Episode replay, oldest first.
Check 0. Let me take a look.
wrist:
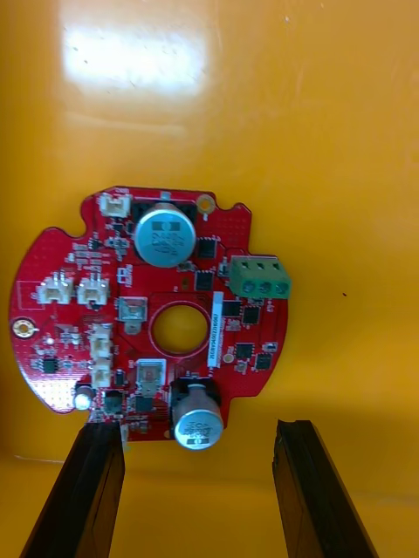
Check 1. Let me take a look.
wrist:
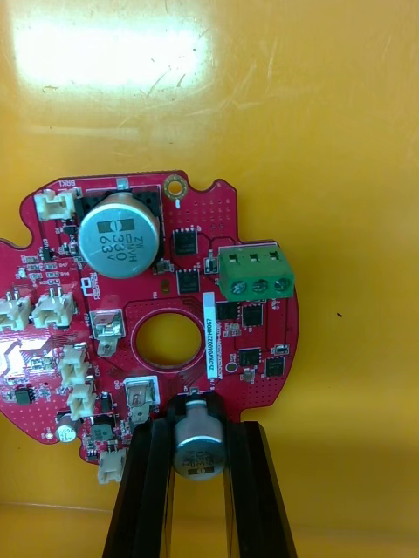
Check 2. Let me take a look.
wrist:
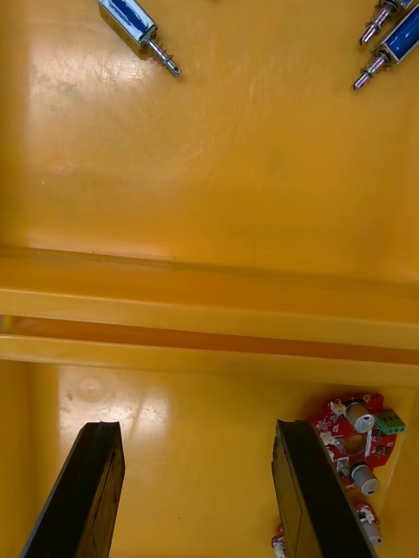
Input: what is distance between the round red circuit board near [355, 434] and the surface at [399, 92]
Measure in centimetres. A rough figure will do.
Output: 24 cm
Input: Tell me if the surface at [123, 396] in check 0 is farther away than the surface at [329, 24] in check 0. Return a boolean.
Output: true
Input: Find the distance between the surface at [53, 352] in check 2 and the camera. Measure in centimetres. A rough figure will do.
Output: 18 cm
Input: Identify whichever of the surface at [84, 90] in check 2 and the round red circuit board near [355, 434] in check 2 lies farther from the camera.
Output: the round red circuit board near [355, 434] in check 2
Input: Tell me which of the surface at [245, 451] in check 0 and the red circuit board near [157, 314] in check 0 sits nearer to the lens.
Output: the red circuit board near [157, 314] in check 0
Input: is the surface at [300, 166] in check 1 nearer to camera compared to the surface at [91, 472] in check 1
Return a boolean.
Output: true
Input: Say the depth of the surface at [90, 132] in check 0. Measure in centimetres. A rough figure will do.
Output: 10 cm
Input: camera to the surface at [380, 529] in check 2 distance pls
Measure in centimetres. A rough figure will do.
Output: 30 cm
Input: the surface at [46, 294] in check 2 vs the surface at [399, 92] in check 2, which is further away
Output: the surface at [399, 92] in check 2
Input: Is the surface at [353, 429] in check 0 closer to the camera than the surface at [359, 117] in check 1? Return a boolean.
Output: false
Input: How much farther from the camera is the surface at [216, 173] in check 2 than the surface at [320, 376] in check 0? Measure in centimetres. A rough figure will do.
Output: 9 cm
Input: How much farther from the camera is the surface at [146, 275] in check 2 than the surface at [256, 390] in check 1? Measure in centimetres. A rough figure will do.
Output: 10 cm
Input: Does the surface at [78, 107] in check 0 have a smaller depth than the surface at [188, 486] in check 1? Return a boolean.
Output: true
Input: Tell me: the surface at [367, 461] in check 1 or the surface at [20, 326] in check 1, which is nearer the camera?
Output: the surface at [20, 326] in check 1
